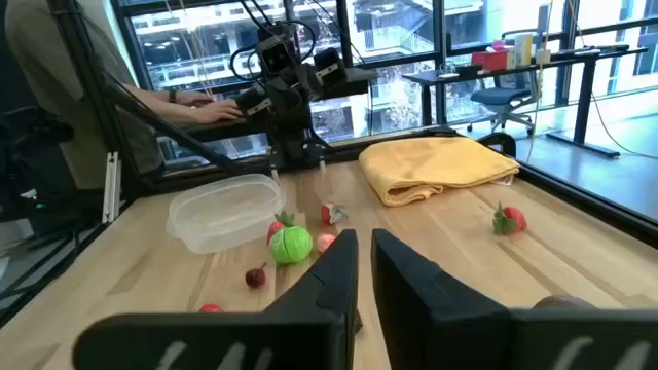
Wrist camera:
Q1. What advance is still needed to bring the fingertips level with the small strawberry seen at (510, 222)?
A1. 26.8 cm.

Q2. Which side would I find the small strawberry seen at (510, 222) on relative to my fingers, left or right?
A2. Right.

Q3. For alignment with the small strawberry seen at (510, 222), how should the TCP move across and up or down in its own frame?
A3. 20.3 cm to the right, then 12.7 cm down.

